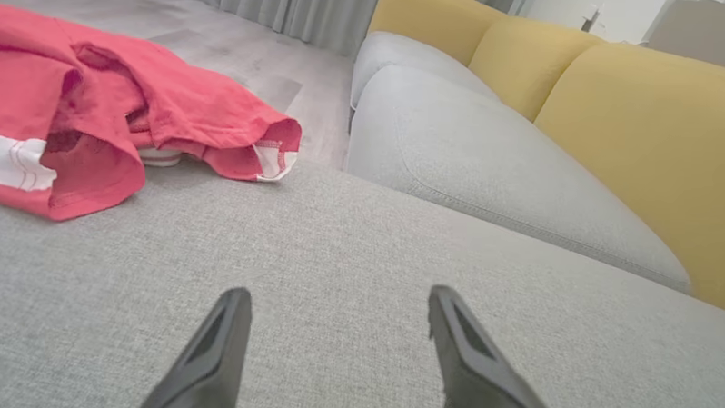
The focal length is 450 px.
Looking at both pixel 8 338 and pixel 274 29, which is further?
pixel 274 29

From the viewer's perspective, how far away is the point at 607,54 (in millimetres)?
1460

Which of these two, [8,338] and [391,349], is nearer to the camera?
[8,338]

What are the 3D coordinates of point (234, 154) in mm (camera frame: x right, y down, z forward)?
(-100, -38, 352)

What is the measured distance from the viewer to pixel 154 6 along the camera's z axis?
278.8 cm

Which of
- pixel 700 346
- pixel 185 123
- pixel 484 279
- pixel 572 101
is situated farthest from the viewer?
pixel 572 101

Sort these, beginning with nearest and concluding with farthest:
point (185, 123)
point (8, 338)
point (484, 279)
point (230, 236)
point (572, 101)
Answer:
point (8, 338) < point (230, 236) < point (185, 123) < point (484, 279) < point (572, 101)

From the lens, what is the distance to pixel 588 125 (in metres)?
1.342

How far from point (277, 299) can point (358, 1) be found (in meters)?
3.702

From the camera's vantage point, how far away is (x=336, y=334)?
0.232 metres

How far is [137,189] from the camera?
27.3 cm

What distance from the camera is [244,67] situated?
7.441 ft

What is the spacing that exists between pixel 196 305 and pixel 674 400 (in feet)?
1.029

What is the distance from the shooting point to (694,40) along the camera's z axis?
1.544 m

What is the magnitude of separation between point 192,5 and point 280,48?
820mm

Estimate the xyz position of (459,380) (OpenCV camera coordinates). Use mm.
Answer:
(18, 33, 80)

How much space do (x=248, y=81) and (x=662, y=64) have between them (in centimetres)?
157.2

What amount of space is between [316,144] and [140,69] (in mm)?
1367

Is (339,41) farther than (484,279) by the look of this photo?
Yes

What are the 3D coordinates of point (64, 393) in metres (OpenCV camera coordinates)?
(-0.116, 0.073, 0.156)

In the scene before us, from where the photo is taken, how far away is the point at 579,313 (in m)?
0.347

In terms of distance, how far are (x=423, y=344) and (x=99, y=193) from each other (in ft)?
0.700

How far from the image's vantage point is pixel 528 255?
1.392 ft
